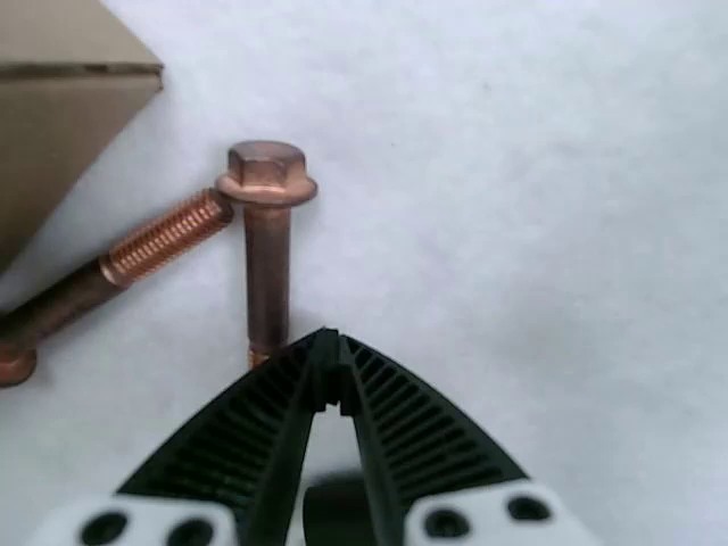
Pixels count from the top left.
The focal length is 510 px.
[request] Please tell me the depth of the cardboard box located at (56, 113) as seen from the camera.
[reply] 83 mm.
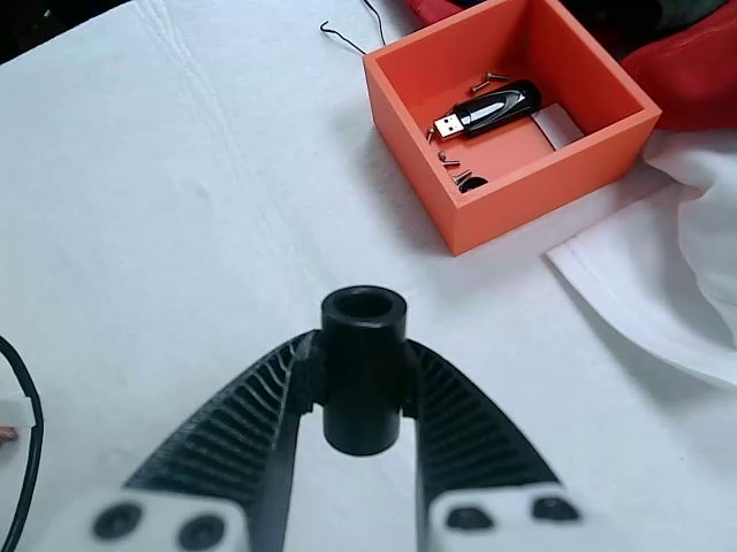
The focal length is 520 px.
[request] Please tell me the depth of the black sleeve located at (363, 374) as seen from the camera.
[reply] 126 mm.
